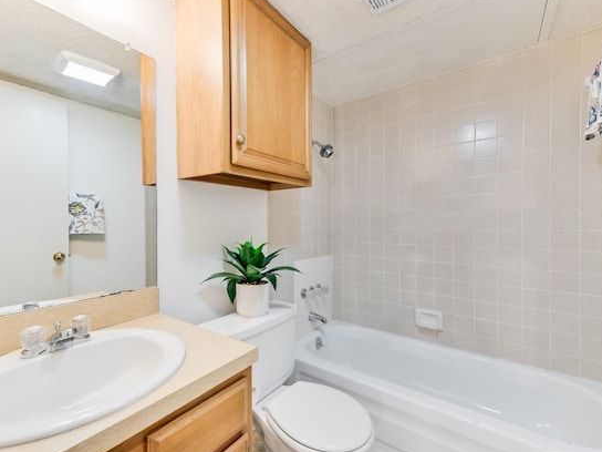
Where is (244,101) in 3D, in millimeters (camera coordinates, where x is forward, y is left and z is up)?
(1087, 227, 486)

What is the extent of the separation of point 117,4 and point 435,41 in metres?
1.55

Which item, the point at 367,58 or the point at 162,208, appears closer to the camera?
the point at 162,208

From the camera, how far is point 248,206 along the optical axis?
5.04 feet

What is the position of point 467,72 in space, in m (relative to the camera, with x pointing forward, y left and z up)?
(1.88, -1.05, 0.98)

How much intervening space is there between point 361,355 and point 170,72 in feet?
7.09

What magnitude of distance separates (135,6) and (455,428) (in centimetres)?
213

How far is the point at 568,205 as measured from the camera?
163 centimetres

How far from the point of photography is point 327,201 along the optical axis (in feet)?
7.81

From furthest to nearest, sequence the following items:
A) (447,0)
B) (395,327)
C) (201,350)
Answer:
(395,327)
(447,0)
(201,350)

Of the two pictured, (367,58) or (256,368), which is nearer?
(256,368)

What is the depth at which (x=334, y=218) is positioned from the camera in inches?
95.0

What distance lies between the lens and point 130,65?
3.40 ft

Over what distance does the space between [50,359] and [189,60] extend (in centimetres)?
112

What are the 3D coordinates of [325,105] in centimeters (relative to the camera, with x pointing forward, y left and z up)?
(233, -19, 99)

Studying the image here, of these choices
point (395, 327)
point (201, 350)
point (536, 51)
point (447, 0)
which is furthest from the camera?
point (395, 327)

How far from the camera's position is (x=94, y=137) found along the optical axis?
0.95 meters

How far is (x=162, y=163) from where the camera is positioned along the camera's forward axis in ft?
3.70

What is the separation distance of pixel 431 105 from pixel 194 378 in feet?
6.96

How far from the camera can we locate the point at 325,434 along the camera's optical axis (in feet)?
3.55

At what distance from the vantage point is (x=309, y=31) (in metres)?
1.41

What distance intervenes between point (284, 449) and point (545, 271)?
1660 mm

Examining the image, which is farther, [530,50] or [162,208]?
[530,50]
